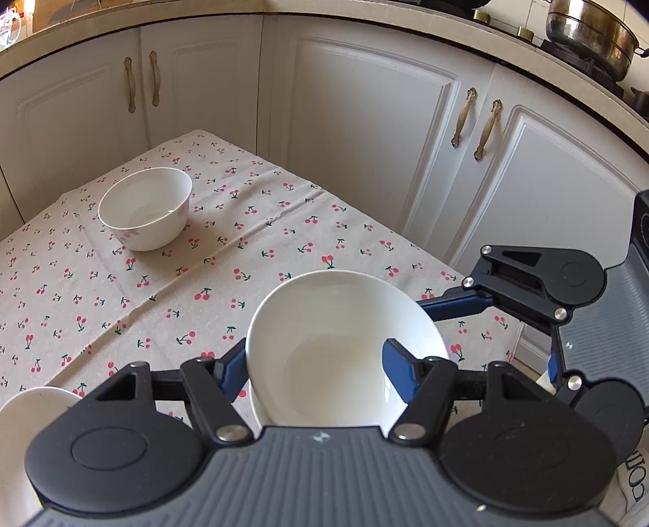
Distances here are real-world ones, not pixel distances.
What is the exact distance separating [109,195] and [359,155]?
2.038 ft

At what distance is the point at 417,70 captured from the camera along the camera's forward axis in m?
0.51

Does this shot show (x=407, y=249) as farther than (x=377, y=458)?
Yes

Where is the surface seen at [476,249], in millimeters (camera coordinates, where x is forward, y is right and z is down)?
(665, 375, -54)

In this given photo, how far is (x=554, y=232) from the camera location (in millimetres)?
502

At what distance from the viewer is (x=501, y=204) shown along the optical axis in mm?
563

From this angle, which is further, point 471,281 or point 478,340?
point 478,340

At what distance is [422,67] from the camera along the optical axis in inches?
19.84

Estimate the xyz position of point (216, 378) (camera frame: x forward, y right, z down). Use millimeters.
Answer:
(99, -37, 38)

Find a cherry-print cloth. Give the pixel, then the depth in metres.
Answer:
(243, 243), 0.307 metres

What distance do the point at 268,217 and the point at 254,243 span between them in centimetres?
4.6

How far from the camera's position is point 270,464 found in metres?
0.05

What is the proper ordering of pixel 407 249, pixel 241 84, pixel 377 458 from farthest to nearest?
1. pixel 241 84
2. pixel 407 249
3. pixel 377 458

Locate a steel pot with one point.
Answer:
(592, 32)

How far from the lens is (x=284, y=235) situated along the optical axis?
32.2 cm

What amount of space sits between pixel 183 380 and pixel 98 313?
0.22 meters

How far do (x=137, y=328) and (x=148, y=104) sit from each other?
1.982ft

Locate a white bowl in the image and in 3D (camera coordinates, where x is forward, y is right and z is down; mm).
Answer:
(344,345), at (174, 14, 43)

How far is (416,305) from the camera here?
6.57 inches

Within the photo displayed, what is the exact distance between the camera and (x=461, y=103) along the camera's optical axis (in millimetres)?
502
